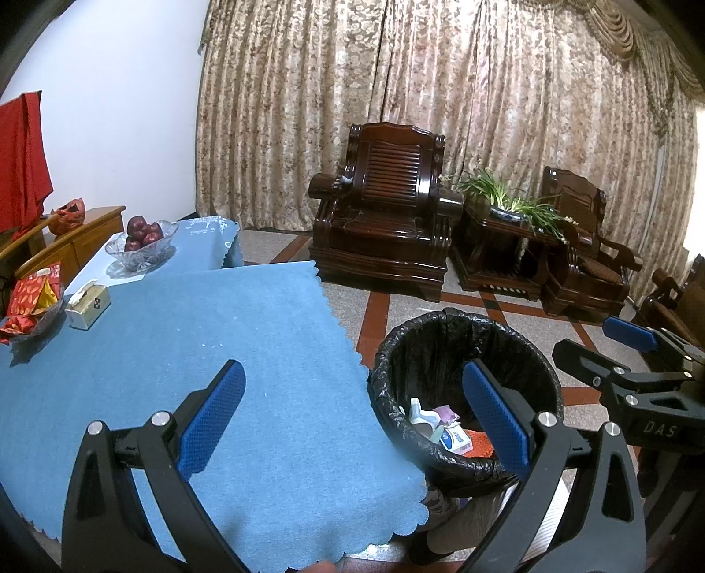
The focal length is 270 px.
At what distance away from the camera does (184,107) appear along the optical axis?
1.701 meters

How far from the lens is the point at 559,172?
1612 mm

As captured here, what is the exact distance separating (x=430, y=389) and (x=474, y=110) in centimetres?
202.8

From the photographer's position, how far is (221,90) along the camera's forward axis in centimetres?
176.5

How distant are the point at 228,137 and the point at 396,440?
8.601ft

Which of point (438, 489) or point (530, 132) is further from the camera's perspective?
point (530, 132)

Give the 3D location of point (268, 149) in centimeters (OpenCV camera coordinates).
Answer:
(-75.1, -121.9, 204.9)

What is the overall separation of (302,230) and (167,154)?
58.14 inches

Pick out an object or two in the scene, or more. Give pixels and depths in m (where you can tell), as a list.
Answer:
- tissue box (88, 304)
- plant stand (507, 229): 1.458 m
- blue tablecloth (212, 344): 0.434 m

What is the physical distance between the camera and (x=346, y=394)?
0.381 m

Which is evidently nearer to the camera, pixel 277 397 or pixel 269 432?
pixel 269 432

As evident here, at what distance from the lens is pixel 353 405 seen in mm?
363

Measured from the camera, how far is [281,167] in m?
2.127

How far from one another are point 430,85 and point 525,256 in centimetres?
157.0

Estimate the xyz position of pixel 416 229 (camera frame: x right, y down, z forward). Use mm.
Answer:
(370, -356, 1564)

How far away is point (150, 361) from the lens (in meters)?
0.371

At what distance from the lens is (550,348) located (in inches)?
47.70

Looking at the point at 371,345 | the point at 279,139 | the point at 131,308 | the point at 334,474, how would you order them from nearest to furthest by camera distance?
the point at 334,474
the point at 131,308
the point at 371,345
the point at 279,139
